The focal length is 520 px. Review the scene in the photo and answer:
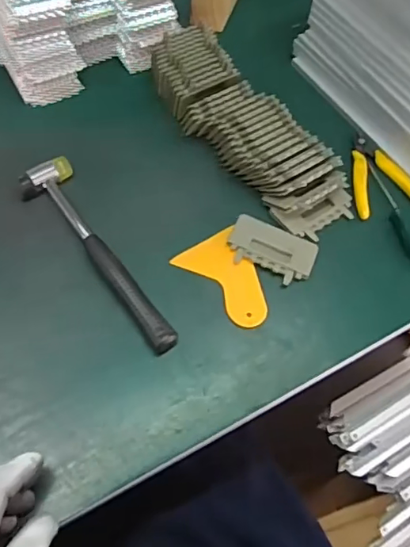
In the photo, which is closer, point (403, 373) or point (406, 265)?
point (406, 265)

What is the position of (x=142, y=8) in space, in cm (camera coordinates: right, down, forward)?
(-7.2, -30.9, 58.0)

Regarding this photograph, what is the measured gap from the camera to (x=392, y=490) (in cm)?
59.7

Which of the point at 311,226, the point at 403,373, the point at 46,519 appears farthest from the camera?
the point at 403,373

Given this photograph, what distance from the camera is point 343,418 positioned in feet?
2.008

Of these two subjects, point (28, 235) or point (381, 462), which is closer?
point (28, 235)

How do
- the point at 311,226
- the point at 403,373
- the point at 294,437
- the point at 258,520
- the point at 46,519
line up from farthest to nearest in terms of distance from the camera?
the point at 294,437
the point at 403,373
the point at 311,226
the point at 258,520
the point at 46,519

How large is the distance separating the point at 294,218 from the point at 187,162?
0.141 m

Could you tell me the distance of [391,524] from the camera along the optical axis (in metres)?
0.584

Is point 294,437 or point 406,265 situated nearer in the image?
point 406,265

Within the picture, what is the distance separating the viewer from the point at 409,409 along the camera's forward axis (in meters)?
0.629

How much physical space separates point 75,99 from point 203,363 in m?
0.363

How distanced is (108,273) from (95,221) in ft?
0.281

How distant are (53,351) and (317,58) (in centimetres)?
47.2

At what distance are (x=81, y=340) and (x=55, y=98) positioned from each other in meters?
0.311

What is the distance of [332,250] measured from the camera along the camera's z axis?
54.2cm

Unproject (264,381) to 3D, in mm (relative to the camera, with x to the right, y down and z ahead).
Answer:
(52, 95, 482)

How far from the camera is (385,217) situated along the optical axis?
0.564 metres

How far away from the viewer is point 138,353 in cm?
47.3

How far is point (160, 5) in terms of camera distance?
590 millimetres

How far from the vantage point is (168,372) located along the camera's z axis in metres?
0.463

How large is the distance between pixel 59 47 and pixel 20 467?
17.00 inches

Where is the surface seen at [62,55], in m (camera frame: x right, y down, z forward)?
(-0.161, -0.248, 0.563)
